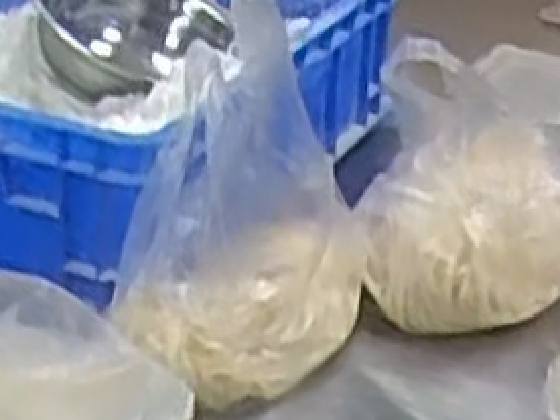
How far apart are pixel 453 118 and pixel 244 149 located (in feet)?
0.539

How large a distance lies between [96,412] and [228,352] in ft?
0.676

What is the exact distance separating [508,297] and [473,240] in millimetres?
47

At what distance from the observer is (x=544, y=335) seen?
0.959 metres

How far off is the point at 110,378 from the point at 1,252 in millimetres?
336

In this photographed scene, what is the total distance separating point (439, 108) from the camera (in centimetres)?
99.2

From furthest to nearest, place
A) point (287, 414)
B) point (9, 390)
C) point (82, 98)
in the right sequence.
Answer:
1. point (82, 98)
2. point (287, 414)
3. point (9, 390)

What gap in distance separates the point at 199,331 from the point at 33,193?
0.480 ft

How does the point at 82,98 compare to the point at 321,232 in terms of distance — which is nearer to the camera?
the point at 321,232

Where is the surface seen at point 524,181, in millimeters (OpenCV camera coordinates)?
(155, -18, 918)

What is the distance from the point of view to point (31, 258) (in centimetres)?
94.7

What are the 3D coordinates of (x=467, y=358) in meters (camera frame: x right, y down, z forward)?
(0.119, 0.094, 0.929)

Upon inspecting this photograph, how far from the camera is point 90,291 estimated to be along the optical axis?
93.6 cm

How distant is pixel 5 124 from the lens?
2.984ft

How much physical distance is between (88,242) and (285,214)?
0.414 feet

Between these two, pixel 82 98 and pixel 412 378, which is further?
pixel 82 98

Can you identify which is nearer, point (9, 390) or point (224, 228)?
point (9, 390)

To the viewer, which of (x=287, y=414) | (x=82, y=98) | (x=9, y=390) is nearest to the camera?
(x=9, y=390)

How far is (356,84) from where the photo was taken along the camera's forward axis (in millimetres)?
1177

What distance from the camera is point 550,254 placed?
3.054 ft

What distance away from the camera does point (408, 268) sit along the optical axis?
3.059ft

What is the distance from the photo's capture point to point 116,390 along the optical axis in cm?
64.4

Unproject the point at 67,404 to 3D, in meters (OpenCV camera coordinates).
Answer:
(-0.094, 0.086, 0.659)
